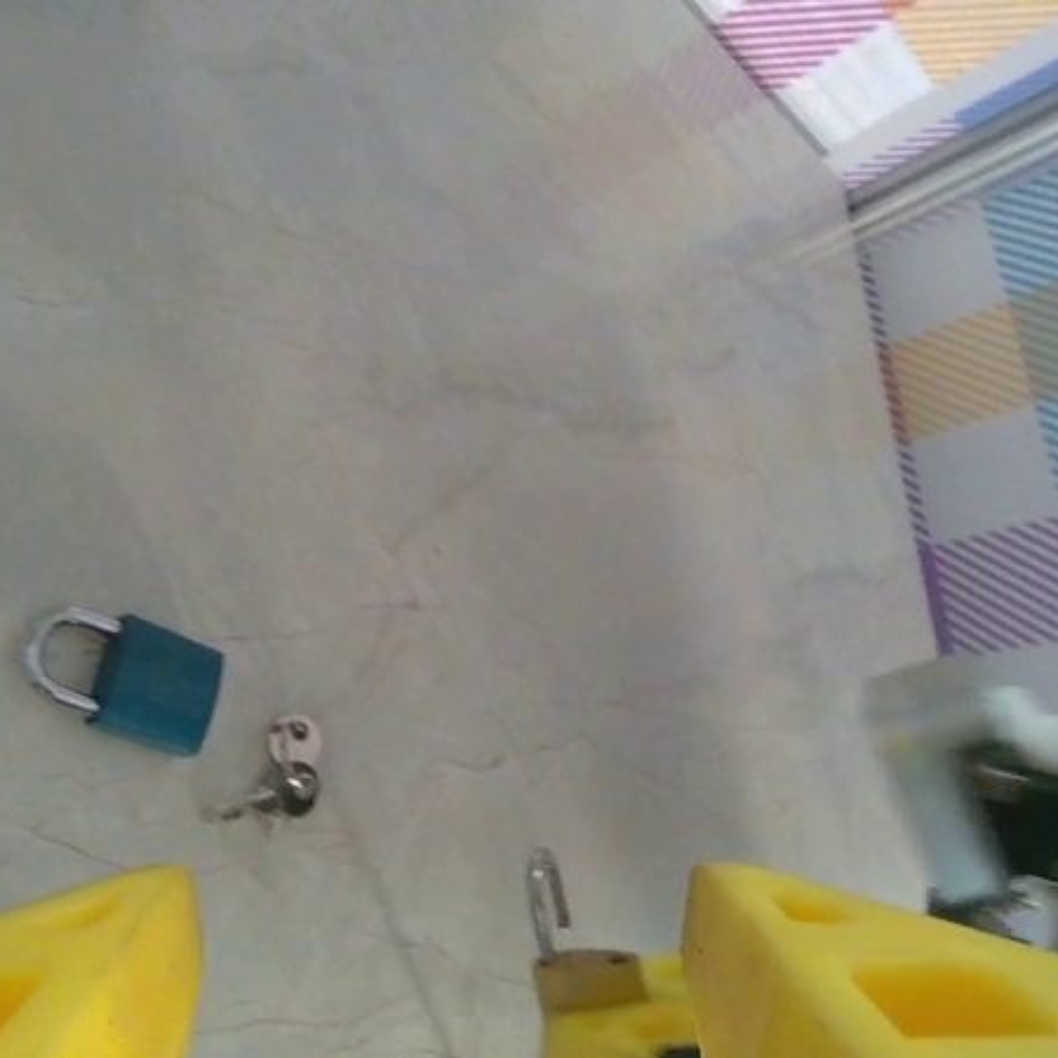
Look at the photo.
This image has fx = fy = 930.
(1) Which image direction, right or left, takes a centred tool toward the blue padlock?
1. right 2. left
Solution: 2
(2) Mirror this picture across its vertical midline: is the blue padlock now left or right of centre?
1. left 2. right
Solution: 2
